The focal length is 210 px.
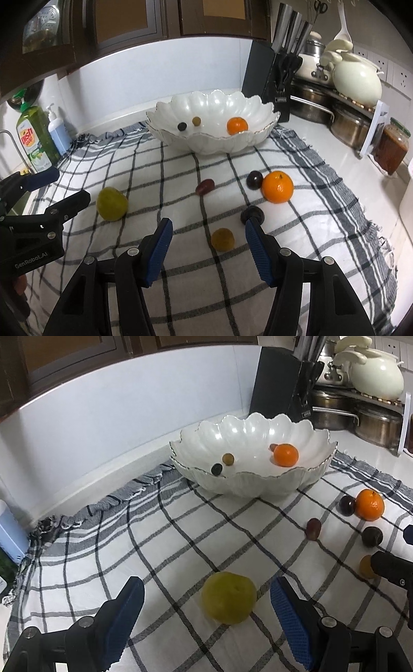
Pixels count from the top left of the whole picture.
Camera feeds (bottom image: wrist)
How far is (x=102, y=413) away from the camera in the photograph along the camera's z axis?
0.35m

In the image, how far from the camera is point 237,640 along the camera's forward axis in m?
0.16

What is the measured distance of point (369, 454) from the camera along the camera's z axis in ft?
1.28

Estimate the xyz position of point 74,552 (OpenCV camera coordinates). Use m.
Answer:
(-0.212, 0.072, 0.288)

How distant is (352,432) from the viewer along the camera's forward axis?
499 mm

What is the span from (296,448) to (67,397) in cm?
44.3

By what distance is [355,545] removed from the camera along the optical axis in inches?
8.34

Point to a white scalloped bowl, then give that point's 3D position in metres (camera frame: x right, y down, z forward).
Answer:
[313,476], at (0.148, -0.040, 0.268)

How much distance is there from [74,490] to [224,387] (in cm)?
42.3

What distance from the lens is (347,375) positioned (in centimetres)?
41.5

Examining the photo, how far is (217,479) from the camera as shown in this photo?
0.867ft

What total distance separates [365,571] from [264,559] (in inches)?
4.62

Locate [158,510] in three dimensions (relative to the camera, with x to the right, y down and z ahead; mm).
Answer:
(-75, 9, 332)

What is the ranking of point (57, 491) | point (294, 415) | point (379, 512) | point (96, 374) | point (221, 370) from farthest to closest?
1. point (221, 370)
2. point (294, 415)
3. point (57, 491)
4. point (96, 374)
5. point (379, 512)

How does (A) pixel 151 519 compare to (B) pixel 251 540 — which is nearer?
(B) pixel 251 540

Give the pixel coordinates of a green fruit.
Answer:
(229, 602)

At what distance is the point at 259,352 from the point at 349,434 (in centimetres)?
34.6

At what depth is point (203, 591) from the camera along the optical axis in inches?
6.62

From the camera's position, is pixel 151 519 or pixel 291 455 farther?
pixel 291 455
